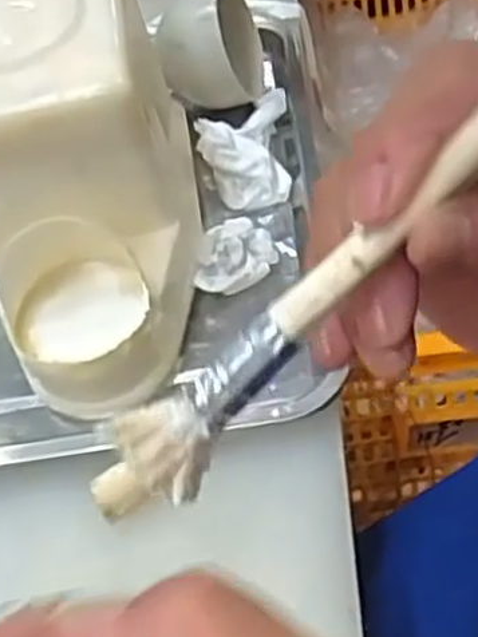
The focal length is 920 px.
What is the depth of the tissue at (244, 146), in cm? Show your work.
Edges: (267, 90), (267, 211)
True size ≈ 8.6 cm
Size in pixels = 211 − 90 = 121 px
Depth = focal length × true size / size in pixels = 920 × 8.6 / 121 = 65.4 cm
